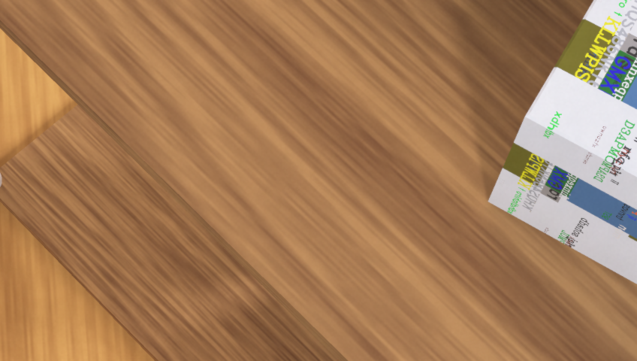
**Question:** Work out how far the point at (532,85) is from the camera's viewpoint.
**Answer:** ~0.45 metres

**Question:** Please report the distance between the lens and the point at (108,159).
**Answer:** ~0.73 metres

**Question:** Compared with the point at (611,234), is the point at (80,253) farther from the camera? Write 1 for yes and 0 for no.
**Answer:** 1

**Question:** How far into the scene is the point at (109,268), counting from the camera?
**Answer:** ~0.70 metres

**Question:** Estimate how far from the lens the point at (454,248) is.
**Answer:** ~0.43 metres

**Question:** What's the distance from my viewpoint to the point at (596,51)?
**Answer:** ~0.39 metres

